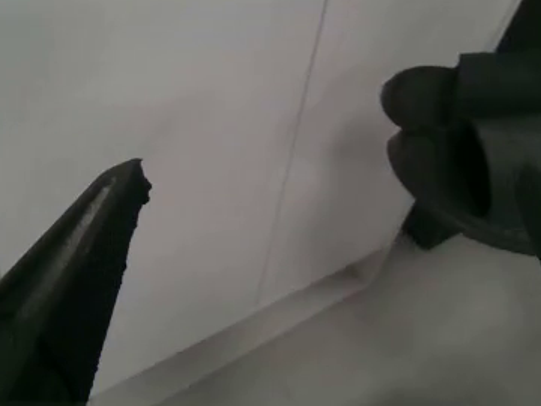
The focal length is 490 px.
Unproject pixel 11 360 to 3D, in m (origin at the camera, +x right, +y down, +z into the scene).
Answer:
(-0.038, 0.023, 0.073)

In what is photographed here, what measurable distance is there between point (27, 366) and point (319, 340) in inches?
27.68

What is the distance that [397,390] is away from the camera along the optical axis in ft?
2.318

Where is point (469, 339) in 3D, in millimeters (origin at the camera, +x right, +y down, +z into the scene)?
(321, 219, 777)

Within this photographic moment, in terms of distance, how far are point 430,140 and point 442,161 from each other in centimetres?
1.4

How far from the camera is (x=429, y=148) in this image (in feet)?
0.662

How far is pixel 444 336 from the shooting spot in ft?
2.544

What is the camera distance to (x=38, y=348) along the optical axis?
0.077 meters

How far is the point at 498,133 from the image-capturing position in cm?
18.6

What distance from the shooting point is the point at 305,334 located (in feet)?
2.469

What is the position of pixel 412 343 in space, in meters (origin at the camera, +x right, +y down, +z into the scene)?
(0.223, 0.219, 0.759)

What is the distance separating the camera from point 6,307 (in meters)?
0.084

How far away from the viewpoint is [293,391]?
690 millimetres

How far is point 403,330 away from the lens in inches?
30.41
